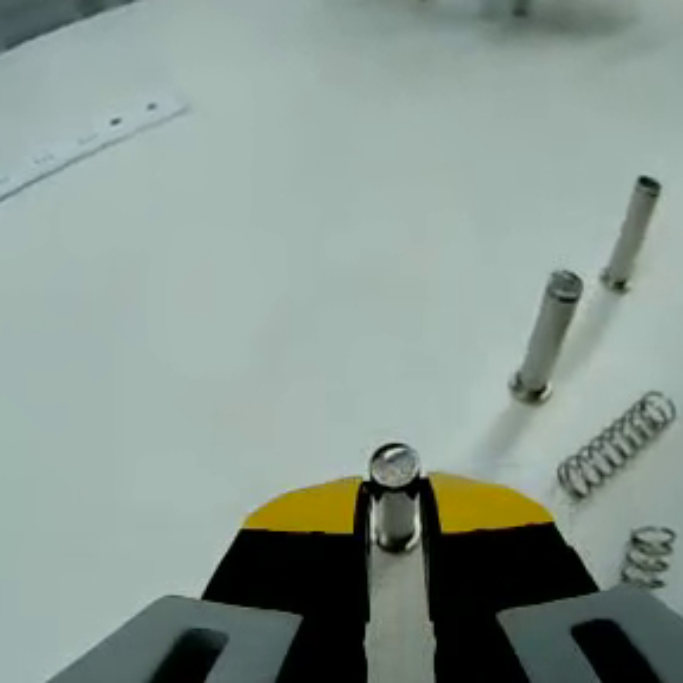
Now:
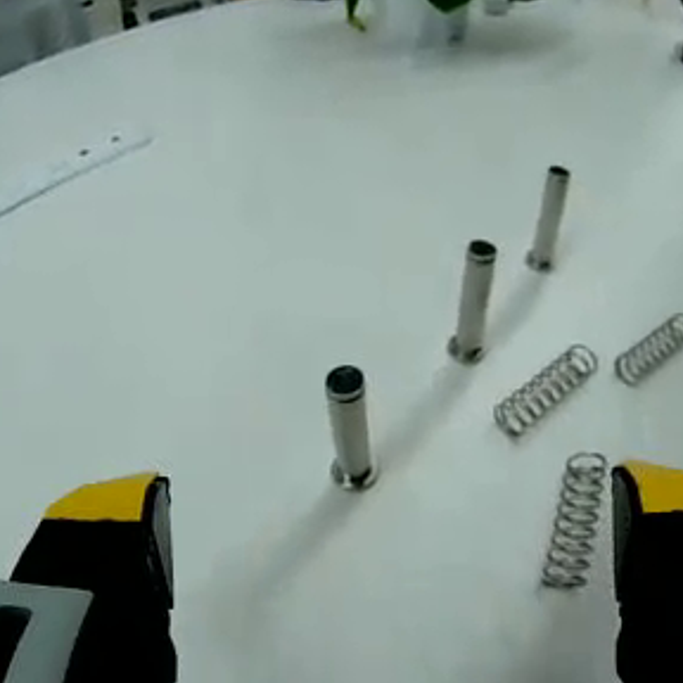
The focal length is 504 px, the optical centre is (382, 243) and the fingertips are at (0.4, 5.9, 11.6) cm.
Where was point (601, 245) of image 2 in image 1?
[675, 262]
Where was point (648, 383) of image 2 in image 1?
out of view
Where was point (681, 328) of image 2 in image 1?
out of view
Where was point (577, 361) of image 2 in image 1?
[653, 412]
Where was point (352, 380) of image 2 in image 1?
[402, 458]
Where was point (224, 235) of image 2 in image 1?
[263, 225]
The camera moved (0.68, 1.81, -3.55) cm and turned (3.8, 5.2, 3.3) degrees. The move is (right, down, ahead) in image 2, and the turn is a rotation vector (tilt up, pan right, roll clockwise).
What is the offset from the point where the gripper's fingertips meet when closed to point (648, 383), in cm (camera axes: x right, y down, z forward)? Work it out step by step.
Match in image 1: out of view, so can't triangulate
Estimated depth: about 20.4 cm
Right of the camera: about 12.3 cm
Down from the camera: about 6.5 cm
Offset = (right, down, depth) - fingertips = (12.3, 6.5, 20.4) - (0.4, 5.9, 11.6) = (11.9, 0.6, 8.8) cm
Between the fingers? no
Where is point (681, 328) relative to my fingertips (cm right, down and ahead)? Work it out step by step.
Match in image 1: out of view, so can't triangulate
Estimated depth: about 21.7 cm
Right of the camera: about 14.9 cm
Down from the camera: about 4.2 cm
Offset = (right, down, depth) - fingertips = (14.9, 4.2, 21.7) - (0.4, 5.9, 11.6) = (14.5, -1.7, 10.1) cm
Between the fingers? no
